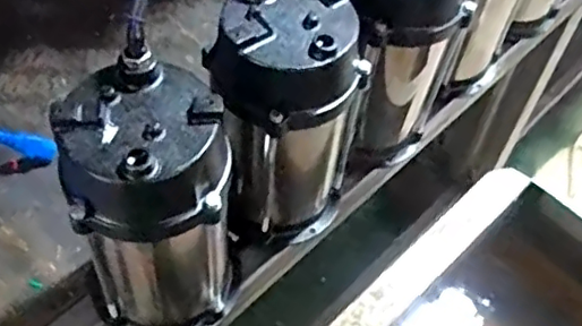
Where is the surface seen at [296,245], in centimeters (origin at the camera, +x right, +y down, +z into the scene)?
(0.5, 8.5, 68.6)

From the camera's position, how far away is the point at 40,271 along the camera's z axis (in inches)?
25.91

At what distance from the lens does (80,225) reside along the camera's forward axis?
46.0 cm

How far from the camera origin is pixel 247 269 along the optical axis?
0.671 m

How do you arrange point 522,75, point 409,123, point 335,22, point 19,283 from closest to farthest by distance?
point 335,22 → point 19,283 → point 409,123 → point 522,75

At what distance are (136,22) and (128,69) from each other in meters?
0.035

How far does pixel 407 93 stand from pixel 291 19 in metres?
0.205

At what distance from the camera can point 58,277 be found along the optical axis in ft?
2.142

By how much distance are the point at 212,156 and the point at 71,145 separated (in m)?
0.094

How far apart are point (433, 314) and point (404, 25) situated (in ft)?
1.329

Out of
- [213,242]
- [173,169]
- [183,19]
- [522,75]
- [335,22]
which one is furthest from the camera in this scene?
[522,75]

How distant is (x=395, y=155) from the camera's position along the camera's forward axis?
748 millimetres

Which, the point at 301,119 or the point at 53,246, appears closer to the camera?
the point at 301,119

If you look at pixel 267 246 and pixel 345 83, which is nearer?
pixel 345 83

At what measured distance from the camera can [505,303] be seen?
2.785ft

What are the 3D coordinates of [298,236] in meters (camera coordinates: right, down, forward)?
(0.008, 0.075, 0.683)

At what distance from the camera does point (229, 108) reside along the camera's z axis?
59.7cm

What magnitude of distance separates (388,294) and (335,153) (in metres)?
0.155

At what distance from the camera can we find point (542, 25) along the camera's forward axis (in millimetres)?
876

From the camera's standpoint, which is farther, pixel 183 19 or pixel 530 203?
pixel 183 19

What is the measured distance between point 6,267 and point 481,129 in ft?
3.113

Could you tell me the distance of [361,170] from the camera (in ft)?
2.385

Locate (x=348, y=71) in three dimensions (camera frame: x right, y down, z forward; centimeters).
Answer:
(4.6, -7.3, 52.8)
